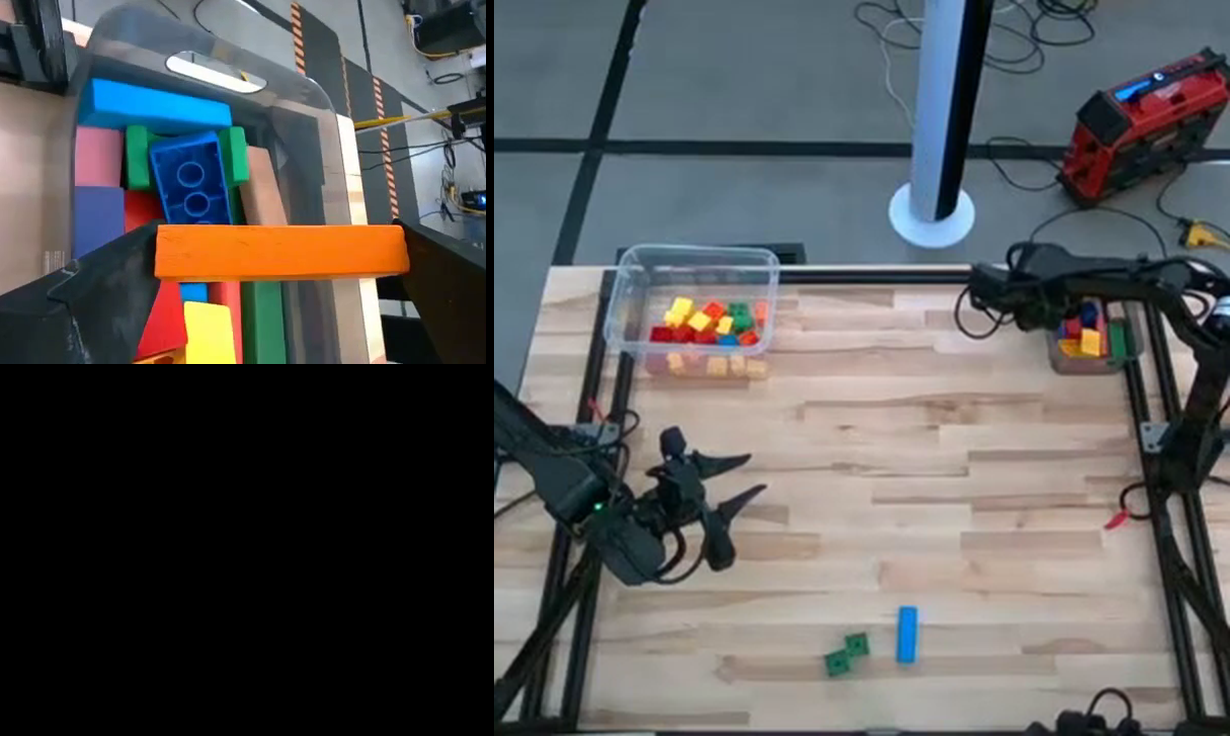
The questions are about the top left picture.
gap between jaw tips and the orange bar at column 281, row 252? 0.8 inches.
